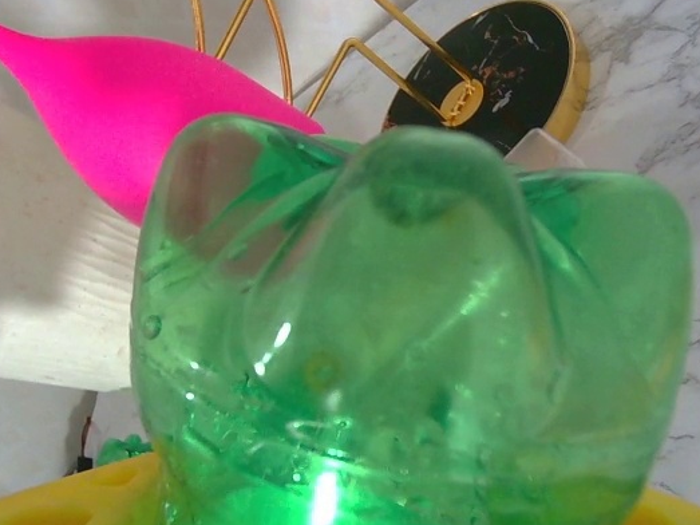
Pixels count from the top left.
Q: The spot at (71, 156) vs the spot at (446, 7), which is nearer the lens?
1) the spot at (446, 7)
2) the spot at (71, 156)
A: 2) the spot at (71, 156)
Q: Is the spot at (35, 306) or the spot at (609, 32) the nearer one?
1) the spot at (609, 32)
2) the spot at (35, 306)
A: 1) the spot at (609, 32)
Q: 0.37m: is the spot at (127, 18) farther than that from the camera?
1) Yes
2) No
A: 1) Yes
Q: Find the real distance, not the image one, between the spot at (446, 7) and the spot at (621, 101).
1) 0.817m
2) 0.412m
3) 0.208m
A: 3) 0.208m
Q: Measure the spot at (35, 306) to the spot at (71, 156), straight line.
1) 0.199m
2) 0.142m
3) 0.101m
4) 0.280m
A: 4) 0.280m
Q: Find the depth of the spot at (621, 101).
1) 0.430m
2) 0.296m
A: 2) 0.296m
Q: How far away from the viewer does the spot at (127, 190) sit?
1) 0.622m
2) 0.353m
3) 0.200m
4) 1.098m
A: 3) 0.200m
